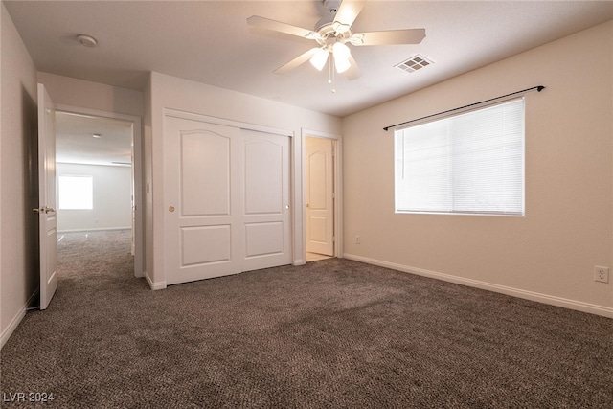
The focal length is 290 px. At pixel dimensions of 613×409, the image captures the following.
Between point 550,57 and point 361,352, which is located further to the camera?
point 550,57

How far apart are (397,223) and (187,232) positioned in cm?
291

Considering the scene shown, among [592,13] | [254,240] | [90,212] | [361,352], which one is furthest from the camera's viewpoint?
[90,212]

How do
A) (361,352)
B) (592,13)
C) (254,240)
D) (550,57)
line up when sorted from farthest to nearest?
(254,240), (550,57), (592,13), (361,352)

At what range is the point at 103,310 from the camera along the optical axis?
2.66 meters

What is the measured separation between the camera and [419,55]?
9.82 ft

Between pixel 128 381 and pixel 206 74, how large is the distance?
3115 mm

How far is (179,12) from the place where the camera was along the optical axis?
2318mm

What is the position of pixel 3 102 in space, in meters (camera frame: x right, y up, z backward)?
(-2.24, 0.76, -2.13)

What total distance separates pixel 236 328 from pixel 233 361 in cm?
50

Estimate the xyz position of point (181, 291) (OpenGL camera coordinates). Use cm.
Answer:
(-140, -98, -324)

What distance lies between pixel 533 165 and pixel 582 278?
1.12 m

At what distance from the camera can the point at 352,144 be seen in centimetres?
500

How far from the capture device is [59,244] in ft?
22.7

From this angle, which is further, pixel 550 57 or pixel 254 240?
pixel 254 240

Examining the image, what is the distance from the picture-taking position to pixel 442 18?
240cm

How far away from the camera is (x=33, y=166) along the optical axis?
3.11m

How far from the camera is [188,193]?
11.9ft

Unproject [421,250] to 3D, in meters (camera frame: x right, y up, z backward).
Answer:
(1.58, -0.63, -3.95)

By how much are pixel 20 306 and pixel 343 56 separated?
11.1 ft

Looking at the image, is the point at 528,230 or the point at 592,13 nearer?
the point at 592,13

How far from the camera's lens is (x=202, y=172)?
3744 mm

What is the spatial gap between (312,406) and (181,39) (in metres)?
3.07
